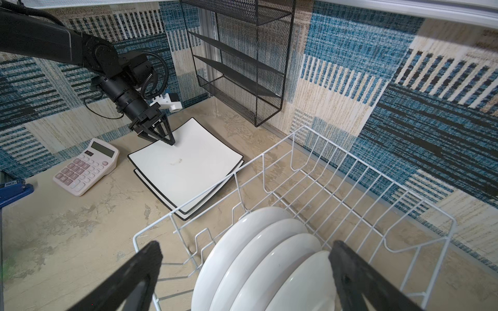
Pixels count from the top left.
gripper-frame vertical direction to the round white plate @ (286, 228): Down
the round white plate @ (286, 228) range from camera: 23 cm
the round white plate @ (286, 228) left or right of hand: Right
